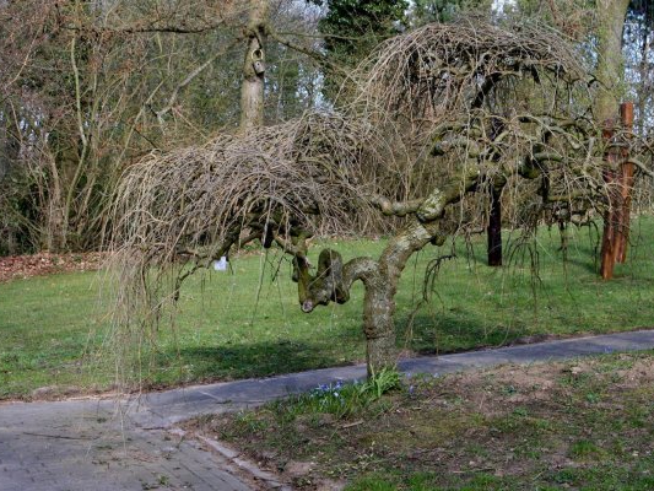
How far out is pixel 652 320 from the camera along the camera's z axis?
1352 centimetres

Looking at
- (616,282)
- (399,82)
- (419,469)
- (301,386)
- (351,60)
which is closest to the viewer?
(419,469)

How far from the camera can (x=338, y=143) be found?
24.9 ft

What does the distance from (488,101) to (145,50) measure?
59.2 feet

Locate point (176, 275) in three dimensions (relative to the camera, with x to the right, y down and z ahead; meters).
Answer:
(-1.22, 0.24, 7.62)

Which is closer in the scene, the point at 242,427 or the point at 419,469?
the point at 419,469

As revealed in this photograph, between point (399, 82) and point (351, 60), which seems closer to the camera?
point (399, 82)

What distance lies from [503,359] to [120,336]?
17.9ft

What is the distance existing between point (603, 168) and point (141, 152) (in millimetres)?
9653

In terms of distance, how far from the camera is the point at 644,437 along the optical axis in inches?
274

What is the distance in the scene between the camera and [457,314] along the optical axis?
14.5 m

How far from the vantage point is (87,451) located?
8.16 m

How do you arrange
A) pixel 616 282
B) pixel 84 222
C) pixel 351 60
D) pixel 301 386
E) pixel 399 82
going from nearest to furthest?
pixel 399 82 < pixel 301 386 < pixel 616 282 < pixel 351 60 < pixel 84 222

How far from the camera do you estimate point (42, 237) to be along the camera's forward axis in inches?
1056

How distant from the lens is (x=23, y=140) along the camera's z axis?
84.8 feet

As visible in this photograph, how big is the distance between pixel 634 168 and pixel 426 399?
2.88 m

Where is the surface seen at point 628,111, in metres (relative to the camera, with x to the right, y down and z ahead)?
(4.30, -1.91, 13.47)

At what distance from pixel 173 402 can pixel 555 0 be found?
10.6m

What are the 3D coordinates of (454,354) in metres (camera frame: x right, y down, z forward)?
(1.60, 1.37, 11.87)

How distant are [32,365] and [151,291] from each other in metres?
5.34

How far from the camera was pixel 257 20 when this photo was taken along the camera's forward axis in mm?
22758

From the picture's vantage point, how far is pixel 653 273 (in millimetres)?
17169

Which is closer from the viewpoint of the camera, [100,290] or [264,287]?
[100,290]
